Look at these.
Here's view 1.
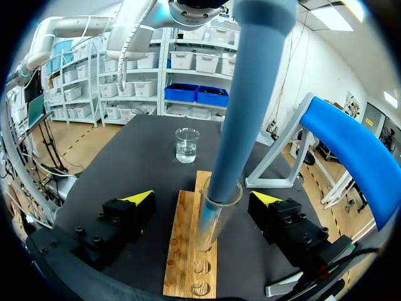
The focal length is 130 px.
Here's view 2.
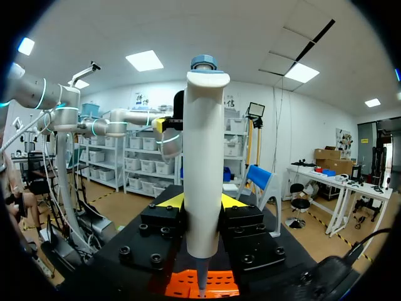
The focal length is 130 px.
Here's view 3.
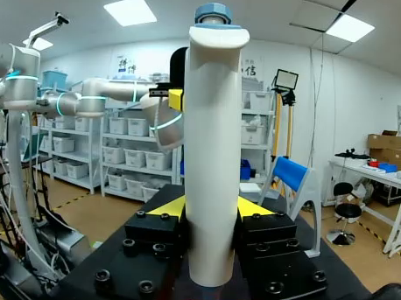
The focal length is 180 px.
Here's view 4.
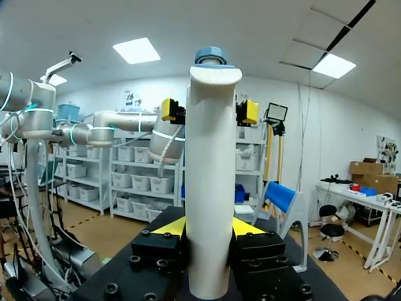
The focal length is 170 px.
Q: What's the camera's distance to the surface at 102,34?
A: 1542 millimetres
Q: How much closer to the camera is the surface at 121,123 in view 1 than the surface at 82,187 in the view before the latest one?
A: 799 millimetres
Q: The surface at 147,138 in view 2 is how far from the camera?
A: 2340 millimetres
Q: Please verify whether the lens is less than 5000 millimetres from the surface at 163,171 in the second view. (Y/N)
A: Y
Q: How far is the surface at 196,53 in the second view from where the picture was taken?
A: 1838 millimetres
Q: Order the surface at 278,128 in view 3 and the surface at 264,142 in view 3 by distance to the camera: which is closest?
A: The surface at 278,128 in view 3
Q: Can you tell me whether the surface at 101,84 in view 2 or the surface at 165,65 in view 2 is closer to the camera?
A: The surface at 165,65 in view 2
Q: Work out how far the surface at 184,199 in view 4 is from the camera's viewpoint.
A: 2231 millimetres
